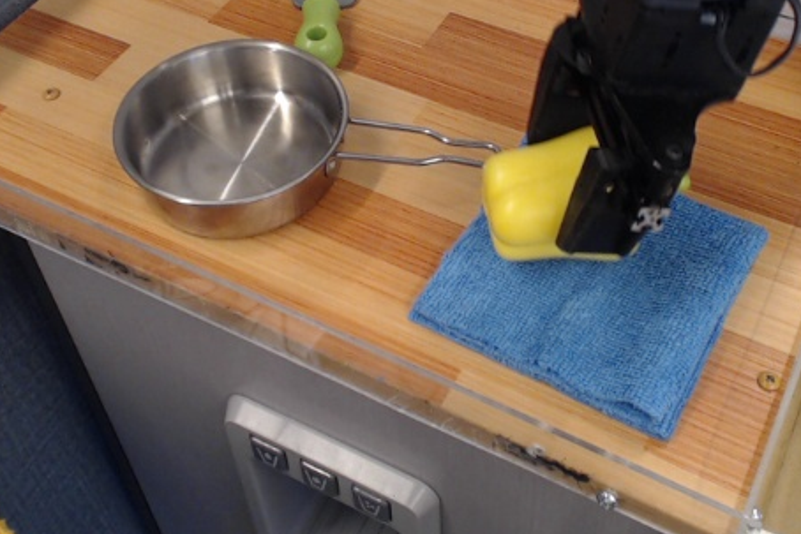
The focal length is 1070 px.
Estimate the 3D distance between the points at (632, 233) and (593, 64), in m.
0.06
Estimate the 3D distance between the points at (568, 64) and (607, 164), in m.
0.06
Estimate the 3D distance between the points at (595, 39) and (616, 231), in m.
0.07
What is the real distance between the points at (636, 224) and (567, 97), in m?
0.08
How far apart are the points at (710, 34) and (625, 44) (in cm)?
2.6
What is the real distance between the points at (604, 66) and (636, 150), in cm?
3.1
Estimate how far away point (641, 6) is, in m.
0.33
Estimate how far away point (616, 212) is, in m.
0.35
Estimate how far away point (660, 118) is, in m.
0.34
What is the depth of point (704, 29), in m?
0.33
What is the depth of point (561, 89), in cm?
39.5
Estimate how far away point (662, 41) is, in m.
0.33
